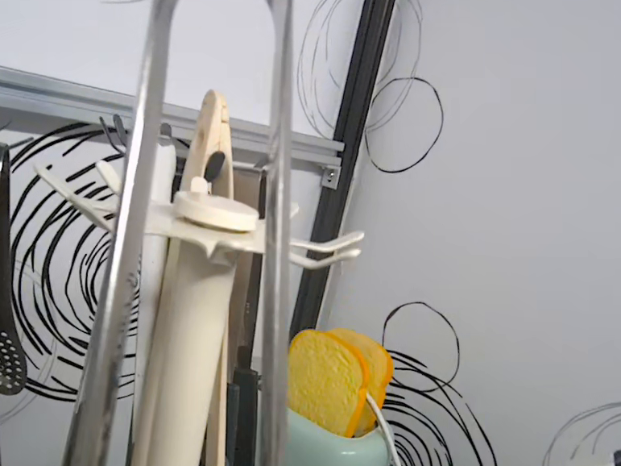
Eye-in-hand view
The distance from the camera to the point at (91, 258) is 23.0 in.
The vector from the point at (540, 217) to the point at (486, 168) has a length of 3.4 in.
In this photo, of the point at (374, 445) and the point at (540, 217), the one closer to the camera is the point at (374, 445).
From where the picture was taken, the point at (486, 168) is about 27.3 in away.
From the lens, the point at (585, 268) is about 24.1 in away.
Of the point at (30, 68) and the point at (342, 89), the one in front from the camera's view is the point at (30, 68).
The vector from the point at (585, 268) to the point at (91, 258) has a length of 21.3 in.
